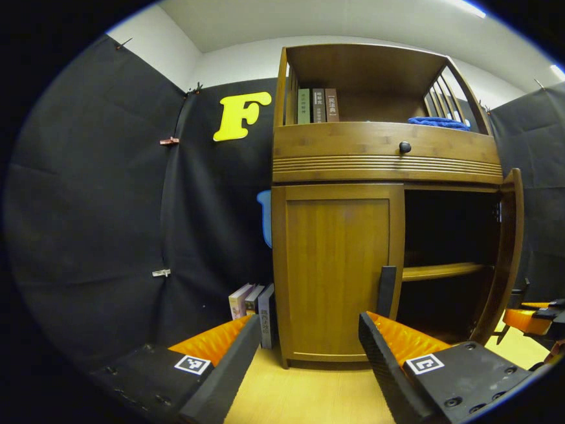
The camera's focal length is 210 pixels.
Depth estimate for the shelf at [443, 270], please. Tell me briefly.
In camera coordinates, the shelf at [443, 270] has a depth of 369 millimeters.
Let me check the distance from the point at [463, 311] to the point at [305, 173]. Tell me briefly.
As the crow flies, the point at [463, 311] to the point at [305, 173] is 703 millimeters.
camera distance: the point at [285, 333] less than the tall brown wooden shoe cabinet at [382, 156]?
No
